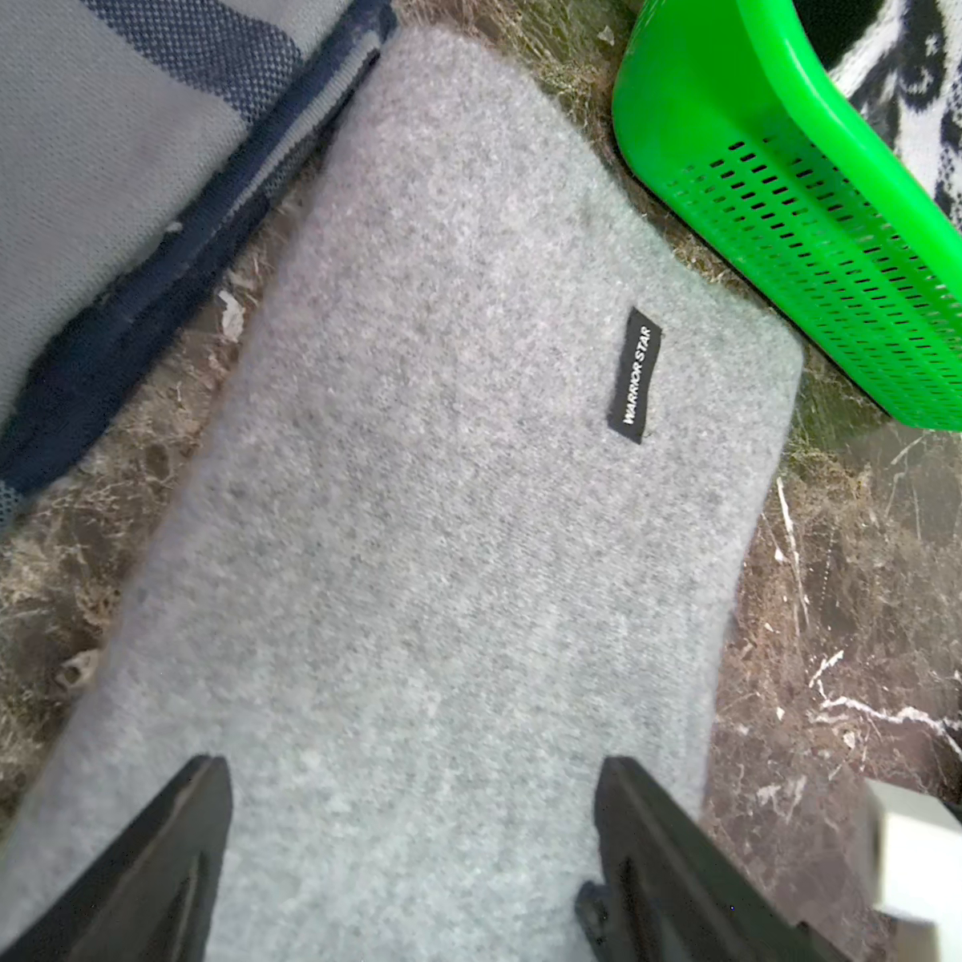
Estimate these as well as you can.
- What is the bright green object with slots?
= A plastic basket
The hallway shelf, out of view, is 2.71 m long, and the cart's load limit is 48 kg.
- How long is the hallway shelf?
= 2.71 m
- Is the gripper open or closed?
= Open
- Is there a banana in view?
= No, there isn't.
- For the next grasp on the grey scarf at 450,501, shift left or shift right?
= right
